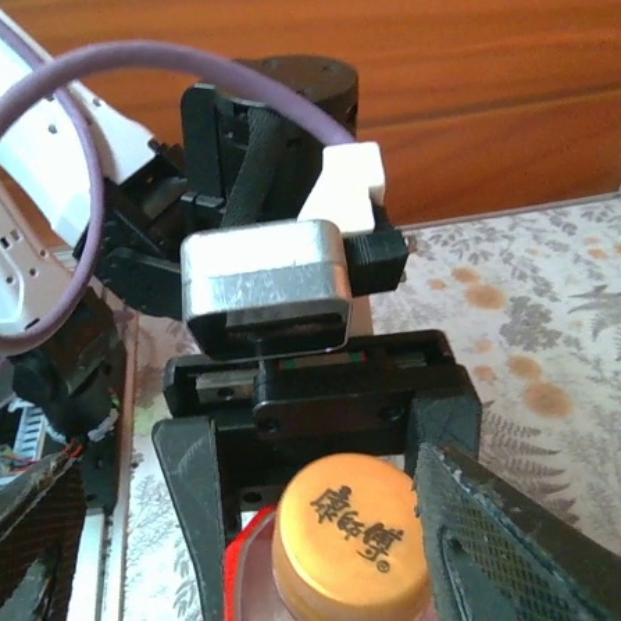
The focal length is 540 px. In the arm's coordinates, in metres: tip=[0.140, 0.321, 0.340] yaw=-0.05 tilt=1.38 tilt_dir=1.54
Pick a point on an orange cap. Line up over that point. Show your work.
Orange cap: at (346, 545)
Spot straight below the gripper: (268, 604)
Gap right in the picture ≈ 0.015 m
Gap up in the picture ≈ -0.009 m (as if seen from straight overhead; perspective puts the point's pixel above the landing spot)
Picture right, in the arm's axes = (cos(yaw), sin(yaw)) = (cos(-0.05), sin(-0.05)) = (0.999, -0.050)
Picture up, in the arm's axes = (-sin(yaw), cos(yaw)) = (0.050, 0.999)
Move = gap right * picture right + gap up * picture up = 0.015 * (0.999, -0.050) + (-0.009) * (0.050, 0.999) = (0.015, -0.010) m
New position = tip + move = (0.140, 0.321) + (0.015, -0.010) = (0.155, 0.311) m
Distance to move = sqrt(0.015^2 + (-0.010)^2) = 0.018 m
Already lined up (within 0.02 m)? 0.018 < 0.02, so yes
